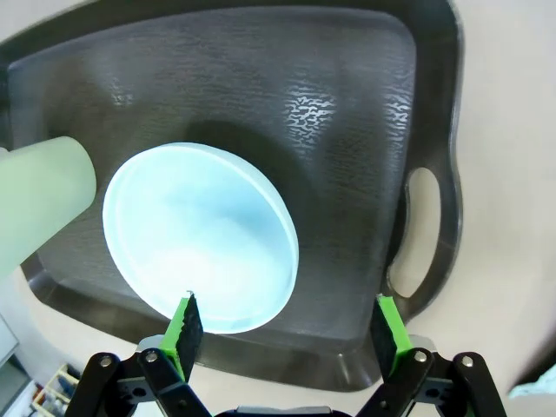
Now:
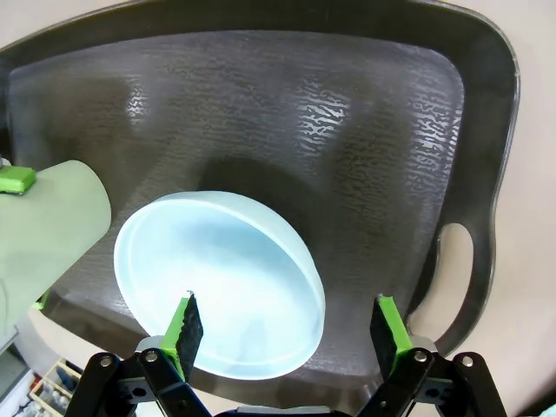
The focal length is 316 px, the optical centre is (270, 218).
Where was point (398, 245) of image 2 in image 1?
[367, 194]
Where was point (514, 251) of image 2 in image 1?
[484, 196]
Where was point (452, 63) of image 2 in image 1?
[401, 22]
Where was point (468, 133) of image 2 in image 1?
[421, 82]
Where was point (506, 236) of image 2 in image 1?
[473, 181]
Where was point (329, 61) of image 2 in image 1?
[291, 28]
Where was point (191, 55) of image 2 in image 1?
[172, 34]
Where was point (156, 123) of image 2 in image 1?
[142, 98]
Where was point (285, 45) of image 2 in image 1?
[252, 18]
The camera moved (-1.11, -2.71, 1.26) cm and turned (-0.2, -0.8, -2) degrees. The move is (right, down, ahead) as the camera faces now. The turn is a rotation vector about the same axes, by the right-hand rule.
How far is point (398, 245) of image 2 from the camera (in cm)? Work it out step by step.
Match in image 1: (367, 194)
Lens distortion: too large to triangulate
Depth by eye ≈ 16.3 cm
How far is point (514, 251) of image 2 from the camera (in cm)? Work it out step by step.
Match in image 1: (484, 196)
Lens distortion: too large to triangulate
Depth by eye ≈ 13.9 cm
